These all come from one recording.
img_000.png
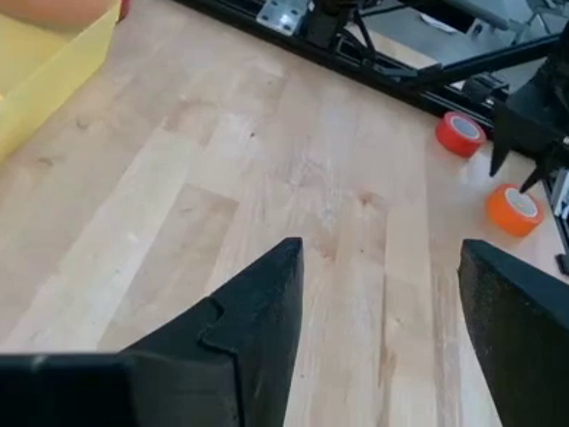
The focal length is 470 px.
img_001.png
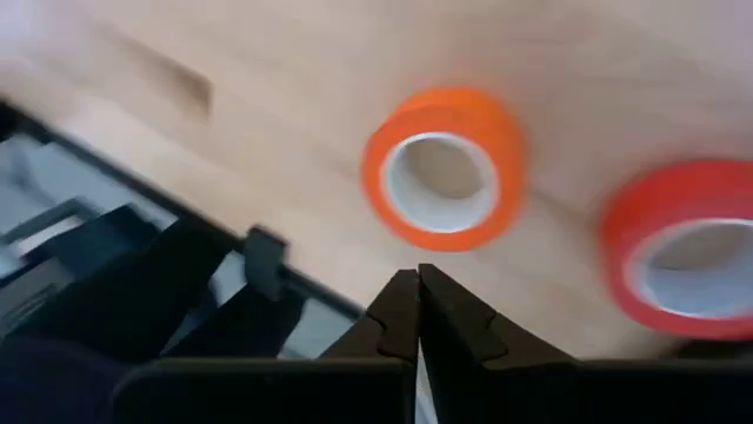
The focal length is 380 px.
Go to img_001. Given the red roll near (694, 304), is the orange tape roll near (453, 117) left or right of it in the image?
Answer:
left
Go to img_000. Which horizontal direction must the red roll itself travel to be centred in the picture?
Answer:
left
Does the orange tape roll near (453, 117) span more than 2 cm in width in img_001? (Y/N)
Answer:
Y
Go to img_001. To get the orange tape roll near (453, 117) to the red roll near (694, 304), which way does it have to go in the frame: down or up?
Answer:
down
